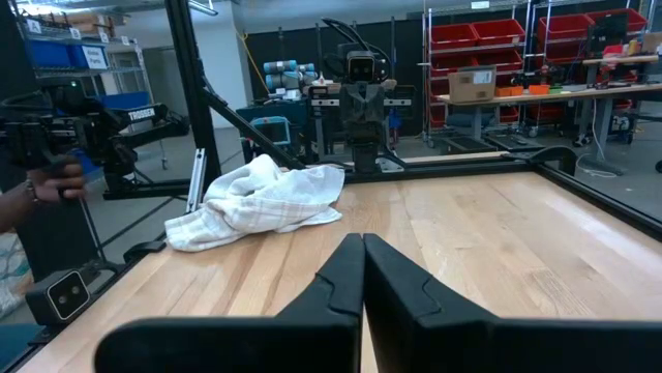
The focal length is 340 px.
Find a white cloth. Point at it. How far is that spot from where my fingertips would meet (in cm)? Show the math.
Where the fingertips would meet: at (364, 246), depth ≈ 10.9 cm
White cloth: at (261, 198), depth ≈ 55.1 cm
Ahead = object depth − fingertip depth = 55.1 − 10.9 = 44.2 cm
Right of the fingertips ≈ -12.8 cm
Down from the fingertips ≈ -0.3 cm
Total distance = √(ahead² + right² + down²) = √(44.2² + (-12.8)² + (-0.3)²) = 46.0 cm
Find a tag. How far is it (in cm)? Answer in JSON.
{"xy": [33, 24], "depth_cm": 327.2}
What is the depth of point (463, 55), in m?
4.593
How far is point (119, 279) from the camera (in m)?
0.466
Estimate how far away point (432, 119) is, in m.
4.791
